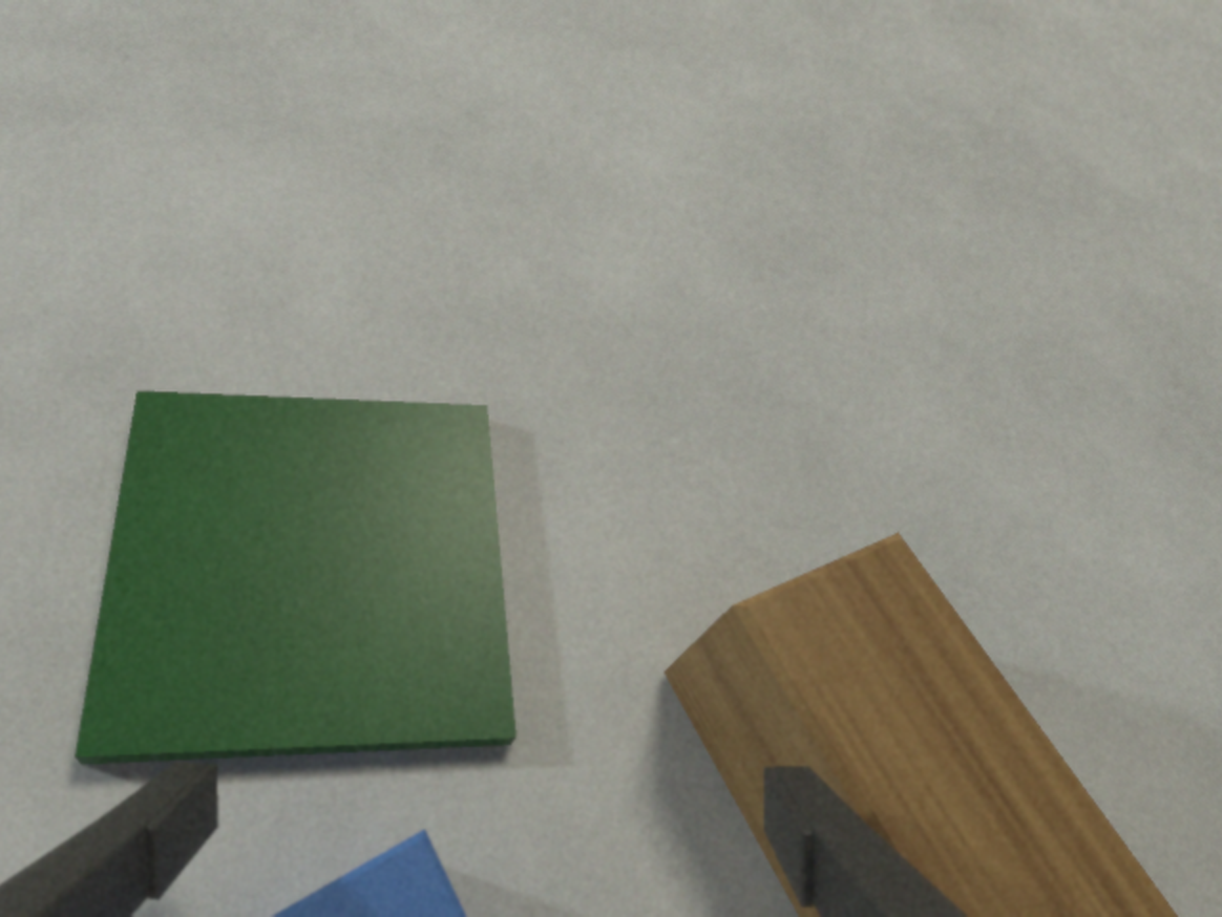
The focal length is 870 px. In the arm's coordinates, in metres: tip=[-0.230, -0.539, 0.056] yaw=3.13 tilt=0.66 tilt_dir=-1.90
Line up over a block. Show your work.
Block: at (905, 740)
Going straight down, the gripper lands at: (457, 833)
Error right in the image ≈ 0.063 m
Error up in the image ≈ 0.011 m
Image right, in the arm's axes = (cos(yaw), sin(yaw)) = (cos(3.13), sin(3.13)) = (-1.000, 0.012)
Image up, in the arm's axes = (-sin(yaw), cos(yaw)) = (-0.012, -1.000)
Move = error right * image right + error up * image up = 0.063 * (-1.000, 0.012) + 0.011 * (-0.012, -1.000) = (-0.063, -0.010) m
Goal = tip + move = (-0.230, -0.539) + (-0.063, -0.010) = (-0.293, -0.549) m
Length of the move = sqrt((-0.063)^2 + (-0.010)^2) = 0.064 m
Lined up before the move (within 0.02 m)? 0.064 >= 0.02, so no
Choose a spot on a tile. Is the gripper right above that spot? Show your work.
Tile: at (300, 583)
Going straight down, the gripper lands at: (457, 833)
Error right in the image ≈ -0.032 m
Error up in the image ≈ 0.040 m
Image right, in the arm's axes = (cos(yaw), sin(yaw)) = (cos(3.13), sin(3.13)) = (-1.000, 0.012)
Image up, in the arm's axes = (-sin(yaw), cos(yaw)) = (-0.012, -1.000)
Move = error right * image right + error up * image up = -0.032 * (-1.000, 0.012) + 0.040 * (-0.012, -1.000) = (0.032, -0.040) m
Goal = tip + move = (-0.230, -0.539) + (0.032, -0.040) = (-0.198, -0.579) m
Length of the move = sqrt(0.032^2 + (-0.040)^2) = 0.051 m
Lined up (within 0.02 m)? 0.051 >= 0.02, so no
